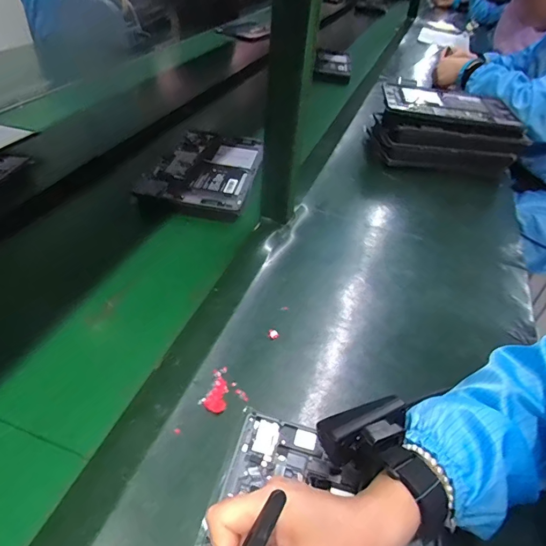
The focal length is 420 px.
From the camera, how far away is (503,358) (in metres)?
0.35

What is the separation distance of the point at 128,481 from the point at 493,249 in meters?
0.58

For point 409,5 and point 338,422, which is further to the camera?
point 409,5

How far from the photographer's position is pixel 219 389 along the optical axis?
408 mm

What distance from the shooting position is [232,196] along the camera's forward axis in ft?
2.13

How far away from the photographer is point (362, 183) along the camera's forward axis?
0.79 m

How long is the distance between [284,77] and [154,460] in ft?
1.40

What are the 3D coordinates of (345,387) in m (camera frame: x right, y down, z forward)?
(0.075, 0.119, 0.431)

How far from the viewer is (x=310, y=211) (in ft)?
2.17

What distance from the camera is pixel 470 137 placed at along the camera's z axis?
780 mm

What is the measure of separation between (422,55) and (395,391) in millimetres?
1835

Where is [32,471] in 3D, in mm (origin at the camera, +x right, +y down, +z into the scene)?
(-200, 165, 346)

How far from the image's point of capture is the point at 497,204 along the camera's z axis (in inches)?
30.18

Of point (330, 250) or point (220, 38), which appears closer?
point (330, 250)

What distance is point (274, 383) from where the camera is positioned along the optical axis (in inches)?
16.58

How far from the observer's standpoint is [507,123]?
0.80 meters

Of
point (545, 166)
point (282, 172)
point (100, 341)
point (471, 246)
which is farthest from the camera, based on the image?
point (545, 166)

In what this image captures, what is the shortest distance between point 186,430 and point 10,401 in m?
0.17

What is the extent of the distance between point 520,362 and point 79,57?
1.58 metres

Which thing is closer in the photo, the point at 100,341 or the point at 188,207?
the point at 100,341

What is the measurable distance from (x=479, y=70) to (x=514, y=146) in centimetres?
35.8

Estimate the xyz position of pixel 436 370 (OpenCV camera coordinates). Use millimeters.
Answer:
(181, 108, 457)

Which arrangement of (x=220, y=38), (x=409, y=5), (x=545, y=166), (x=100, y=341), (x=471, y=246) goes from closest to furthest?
(x=100, y=341), (x=471, y=246), (x=545, y=166), (x=220, y=38), (x=409, y=5)
